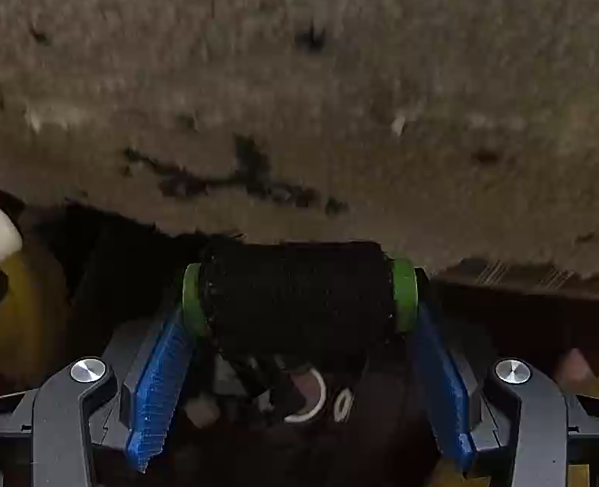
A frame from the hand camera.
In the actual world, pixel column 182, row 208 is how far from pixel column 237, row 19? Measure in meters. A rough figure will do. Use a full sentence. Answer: A string stretched from pixel column 182, row 208 to pixel column 237, row 19 would measure 0.13 metres.
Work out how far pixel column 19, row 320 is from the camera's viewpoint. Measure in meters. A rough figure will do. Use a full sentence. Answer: The camera is separated from pixel column 19, row 320 by 0.34 metres.
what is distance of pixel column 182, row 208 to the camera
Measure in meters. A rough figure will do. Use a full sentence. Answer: Measured from the camera, pixel column 182, row 208 is 0.23 metres away.
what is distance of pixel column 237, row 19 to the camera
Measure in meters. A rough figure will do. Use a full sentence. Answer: By my estimate, pixel column 237, row 19 is 0.11 metres from the camera.
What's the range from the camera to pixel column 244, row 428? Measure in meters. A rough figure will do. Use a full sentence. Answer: The camera's distance to pixel column 244, row 428 comes out to 0.43 metres.
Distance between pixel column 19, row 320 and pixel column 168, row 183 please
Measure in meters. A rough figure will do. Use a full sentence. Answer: As the crow flies, pixel column 19, row 320 to pixel column 168, row 183 is 0.24 metres.
